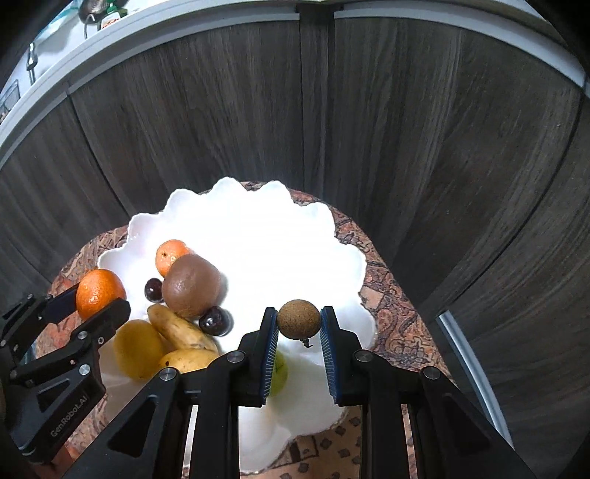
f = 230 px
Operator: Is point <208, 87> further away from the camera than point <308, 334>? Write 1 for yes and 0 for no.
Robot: 1
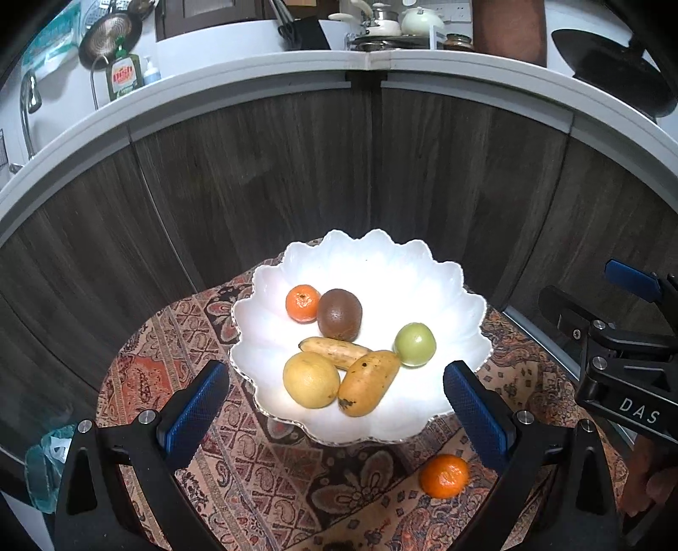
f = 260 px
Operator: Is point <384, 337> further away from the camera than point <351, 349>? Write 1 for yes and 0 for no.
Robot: 1
